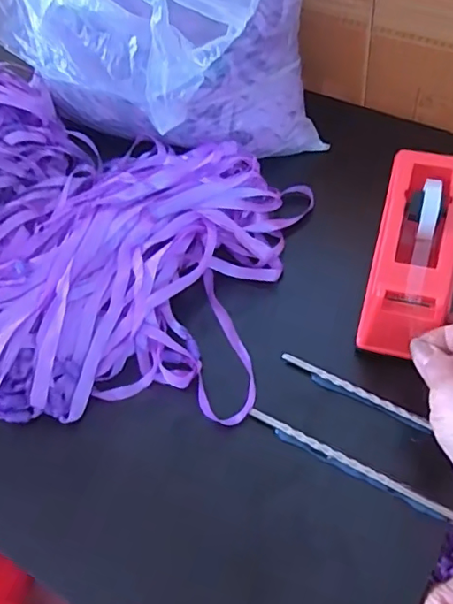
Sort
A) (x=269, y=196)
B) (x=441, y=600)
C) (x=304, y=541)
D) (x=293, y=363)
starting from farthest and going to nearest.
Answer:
(x=269, y=196), (x=293, y=363), (x=304, y=541), (x=441, y=600)

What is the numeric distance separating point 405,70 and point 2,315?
1.406ft

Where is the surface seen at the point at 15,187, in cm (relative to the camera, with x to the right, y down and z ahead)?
(-18.9, -10.3, 52.4)

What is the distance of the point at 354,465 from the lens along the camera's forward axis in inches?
13.47

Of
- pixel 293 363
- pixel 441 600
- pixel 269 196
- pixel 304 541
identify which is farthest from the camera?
pixel 269 196

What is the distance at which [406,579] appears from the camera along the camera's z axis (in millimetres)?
308

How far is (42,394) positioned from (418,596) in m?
0.27

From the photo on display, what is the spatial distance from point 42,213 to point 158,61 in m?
0.16

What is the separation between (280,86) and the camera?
50.7 centimetres

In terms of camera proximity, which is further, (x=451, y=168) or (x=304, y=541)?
(x=451, y=168)

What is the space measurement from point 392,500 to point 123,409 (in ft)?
0.63

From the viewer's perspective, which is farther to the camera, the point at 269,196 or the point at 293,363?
the point at 269,196

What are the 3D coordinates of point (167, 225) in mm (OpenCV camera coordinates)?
(-45, -60, 442)

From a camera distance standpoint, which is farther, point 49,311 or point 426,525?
point 49,311

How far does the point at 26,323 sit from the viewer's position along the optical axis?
398 mm

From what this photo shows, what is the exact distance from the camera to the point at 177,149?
531mm

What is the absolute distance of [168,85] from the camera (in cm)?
42.5

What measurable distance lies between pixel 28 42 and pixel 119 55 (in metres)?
0.09

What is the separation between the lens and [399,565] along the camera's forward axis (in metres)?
0.31

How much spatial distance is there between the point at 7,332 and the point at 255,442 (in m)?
0.18

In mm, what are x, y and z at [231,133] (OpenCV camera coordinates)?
(5, -150, 499)

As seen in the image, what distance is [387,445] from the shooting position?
35.3 cm

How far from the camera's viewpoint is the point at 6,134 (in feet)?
1.71
